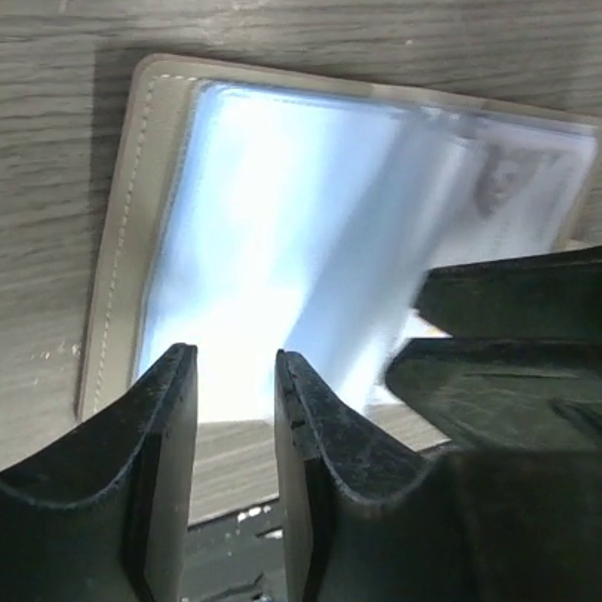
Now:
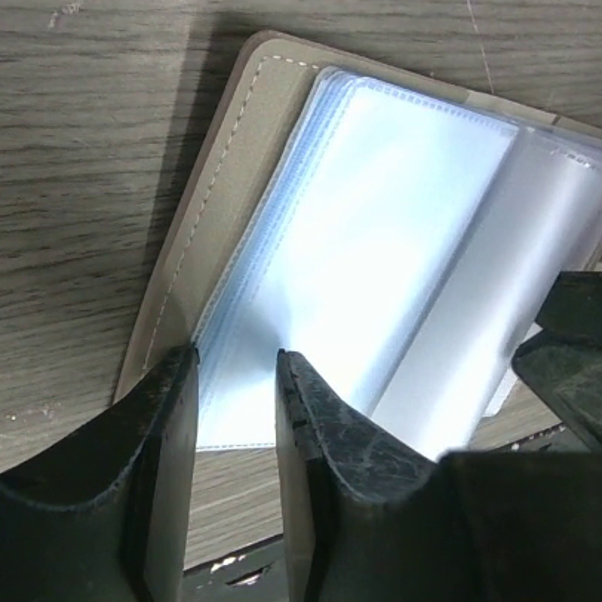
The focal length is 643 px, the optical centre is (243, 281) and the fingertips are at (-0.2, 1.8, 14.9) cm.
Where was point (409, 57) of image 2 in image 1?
[385, 27]
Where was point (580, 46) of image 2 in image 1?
[558, 12]
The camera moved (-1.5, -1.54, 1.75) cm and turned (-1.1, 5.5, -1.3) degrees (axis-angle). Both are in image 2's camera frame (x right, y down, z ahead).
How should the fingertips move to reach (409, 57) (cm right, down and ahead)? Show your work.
Match in image 1: (385, 27)
Lens distortion: small
With the camera's turn undone = (385, 27) rotated by (1.1, -5.5, 1.3) degrees = (328, 20)
Disparity in x = 328 - 409 = -81 px
Pixels from centre = 328 - 243 = 85 px
Depth = (focal length × move right - pixels from centre × move ahead) / disparity = (643 × (-1.5) - 85 × 1.75) / (-81) = (-964.5 - 148.75) / (-81) = -1113.25 / (-81) = 13.7 cm
Right of the camera = (x - centre x) × depth / focal length = (409 - 243) × 13.7 / 643 = 3.5 cm
Down from the camera = (y - centre y) × depth / focal length = (57 - 281) × 13.7 / 643 = -4.8 cm
Offset = (right, down, depth) - fingertips = (3.5, -4.8, 13.7) - (-0.2, 1.8, 14.9) = (3.7, -6.6, -1.2) cm
If I closed now, would that point be between the fingertips? no
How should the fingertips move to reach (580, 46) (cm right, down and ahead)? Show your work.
Match in image 1: (558, 12)
Lens distortion: small
With the camera's turn undone = (558, 12) rotated by (1.1, -5.5, 1.3) degrees = (493, 15)
Disparity in x = 493 - 580 = -87 px
Pixels from centre = 493 - 243 = 250 px
Depth = (focal length × move right - pixels from centre × move ahead) / disparity = (643 × (-1.5) - 250 × 1.75) / (-87) = (-964.5 - 437.5) / (-87) = -1402 / (-87) = 16.1 cm
Right of the camera ≈ 8.6 cm
Down from the camera ≈ -6.0 cm
Offset = (right, down, depth) - fingertips = (8.6, -6.0, 16.1) - (-0.2, 1.8, 14.9) = (8.8, -7.8, 1.2) cm
If I closed now, would that point be between the fingertips? no
